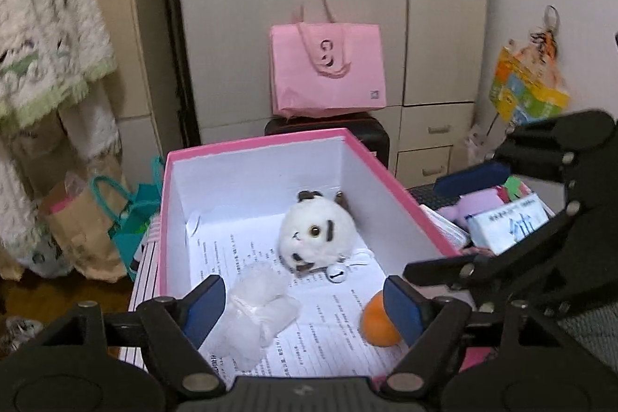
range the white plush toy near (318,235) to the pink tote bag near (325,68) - 72.0 centimetres
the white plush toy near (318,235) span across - 7.9 centimetres
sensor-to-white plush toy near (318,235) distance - 32.9 centimetres
